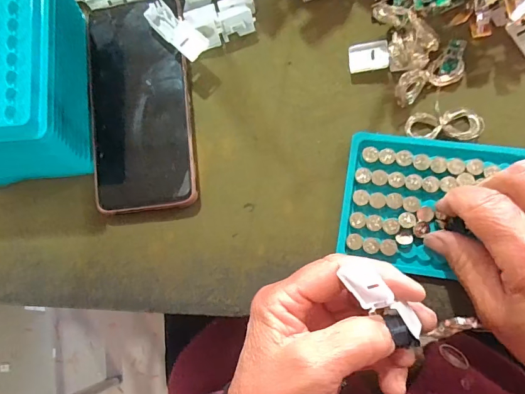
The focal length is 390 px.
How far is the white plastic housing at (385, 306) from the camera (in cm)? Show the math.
Edges: (346, 260), (419, 346)
Actual size ≈ 6.0 cm
Apparent size = √((419 - 346)² + (346 - 260)²) = 113 px
Depth = focal length × actual size / apparent size = 390 × 6.0 / 113 = 20.7 cm
